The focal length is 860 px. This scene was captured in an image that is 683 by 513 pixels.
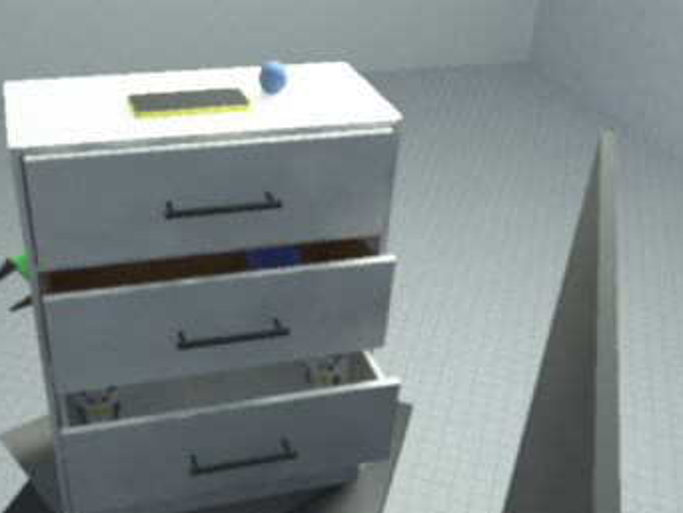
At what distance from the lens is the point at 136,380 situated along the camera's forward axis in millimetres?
1134

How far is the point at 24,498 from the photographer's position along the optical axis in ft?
4.502

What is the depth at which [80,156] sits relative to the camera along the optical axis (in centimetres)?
101.3

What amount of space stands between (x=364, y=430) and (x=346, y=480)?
25.7cm

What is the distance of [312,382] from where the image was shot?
1.327m

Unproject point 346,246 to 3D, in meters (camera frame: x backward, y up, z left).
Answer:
(-1.333, 0.014, -0.006)

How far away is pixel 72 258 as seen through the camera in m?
1.074

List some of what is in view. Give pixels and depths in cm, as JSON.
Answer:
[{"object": "phone", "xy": [188, 102], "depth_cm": 112.7}]

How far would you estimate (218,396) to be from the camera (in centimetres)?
137.2

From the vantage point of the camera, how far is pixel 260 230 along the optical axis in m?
1.148

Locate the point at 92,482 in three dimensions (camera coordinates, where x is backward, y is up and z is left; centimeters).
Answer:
(-111.2, -30.1, 33.2)

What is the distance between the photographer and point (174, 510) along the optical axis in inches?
53.32

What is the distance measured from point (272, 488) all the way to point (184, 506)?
0.148 m
